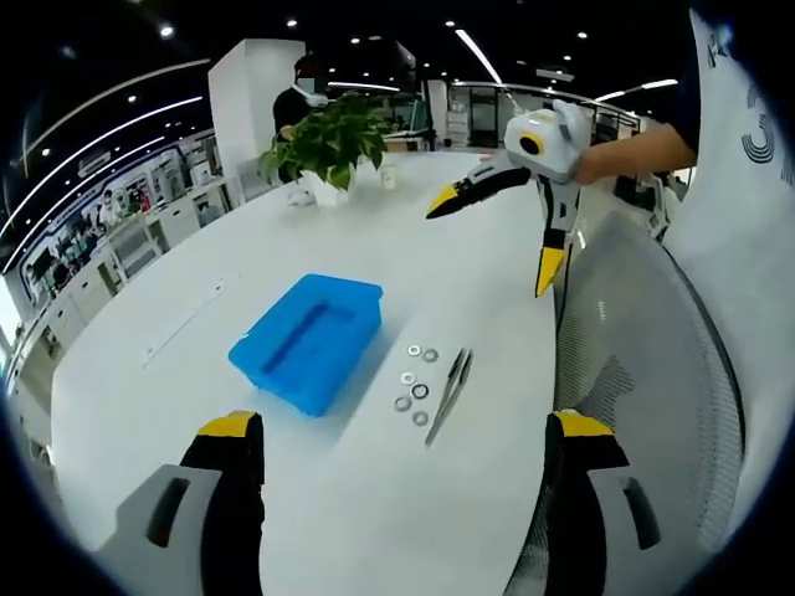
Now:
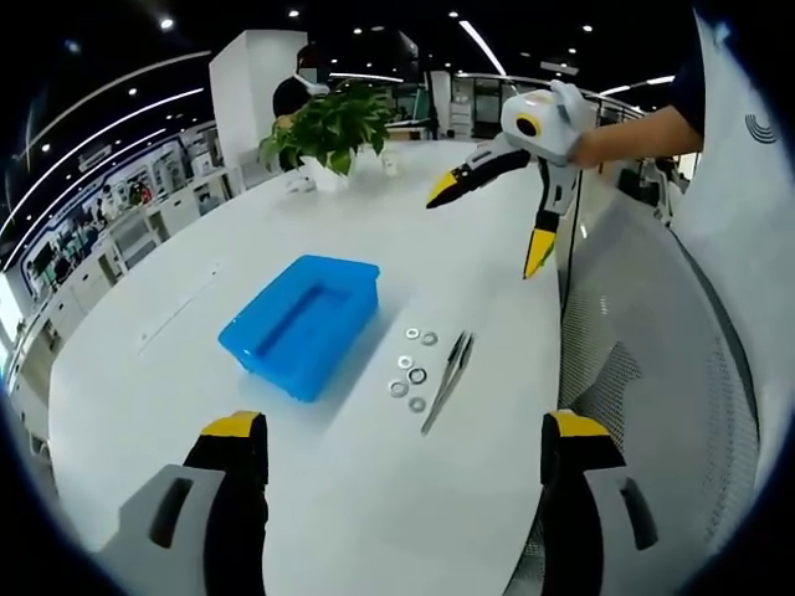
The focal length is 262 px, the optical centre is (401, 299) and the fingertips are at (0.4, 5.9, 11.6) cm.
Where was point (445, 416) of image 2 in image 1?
[447, 429]
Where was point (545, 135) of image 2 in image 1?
[548, 154]
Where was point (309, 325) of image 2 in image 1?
[315, 343]
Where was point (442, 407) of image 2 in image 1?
[444, 421]
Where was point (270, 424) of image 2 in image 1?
[267, 425]
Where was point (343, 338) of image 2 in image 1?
[349, 355]
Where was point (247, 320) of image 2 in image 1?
[256, 338]
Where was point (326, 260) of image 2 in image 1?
[330, 279]
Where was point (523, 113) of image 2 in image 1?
[527, 132]
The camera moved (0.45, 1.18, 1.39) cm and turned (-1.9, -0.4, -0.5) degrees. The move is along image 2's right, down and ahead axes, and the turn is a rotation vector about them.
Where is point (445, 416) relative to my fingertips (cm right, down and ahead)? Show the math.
Same point in image 1: (447, 429)
Lens distortion: small
With the camera's turn undone = (447, 429) rotated by (1.9, 0.4, 0.5) degrees = (447, 419)
Shift in y = 419 - 416 = 3 px, too small to triangulate
Depth ≈ 21.0 cm
Right of the camera ≈ 3.8 cm
Down from the camera ≈ 10.2 cm
From the fingertips = (right, down, depth) - fingertips = (3.8, 10.2, 21.0) - (0.4, 5.9, 11.6) = (3.4, 4.3, 9.4) cm
Would closing now pinch that exact spot? no
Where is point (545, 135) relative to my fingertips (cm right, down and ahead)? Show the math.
Same point in image 1: (548, 154)
Lens distortion: too large to triangulate
Depth ≈ 17.9 cm
Right of the camera ≈ 13.2 cm
Down from the camera ≈ -15.0 cm
From the fingertips = (right, down, depth) - fingertips = (13.2, -15.0, 17.9) - (0.4, 5.9, 11.6) = (12.8, -20.9, 6.3) cm
Would closing now pinch that exact spot? no
